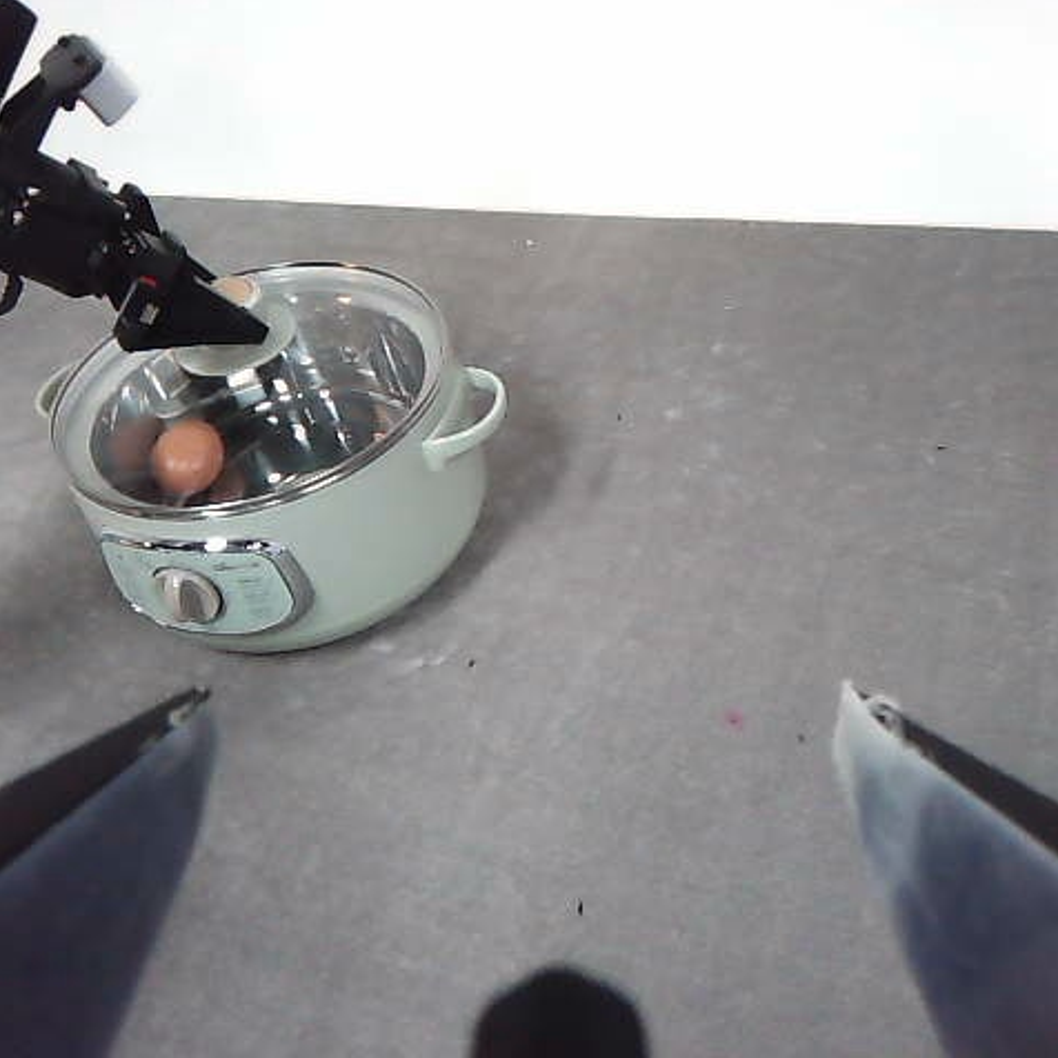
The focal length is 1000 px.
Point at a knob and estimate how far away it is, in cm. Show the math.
Location: (190, 596)
Edge pixels: (161, 595), (221, 595)
Apparent size = 221 − 161 = 60 px
True size ≈ 3.3 cm
Distance = focal length × true size ÷ apparent size = 1000 × 3.3 ÷ 60 = 55.0 cm
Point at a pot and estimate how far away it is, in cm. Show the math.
Location: (358, 481)
Edge pixels: (102, 552), (466, 367)
Apparent size = √((466 − 102)² + (552 − 367)²) = 408 px
True size ≈ 23.1 cm
Distance = focal length × true size ÷ apparent size = 1000 × 23.1 ÷ 408 = 56.6 cm
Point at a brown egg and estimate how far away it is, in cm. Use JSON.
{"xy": [185, 458], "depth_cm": 63.6}
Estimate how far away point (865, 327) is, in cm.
76.3
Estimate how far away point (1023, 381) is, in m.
0.699
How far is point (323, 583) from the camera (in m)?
0.558
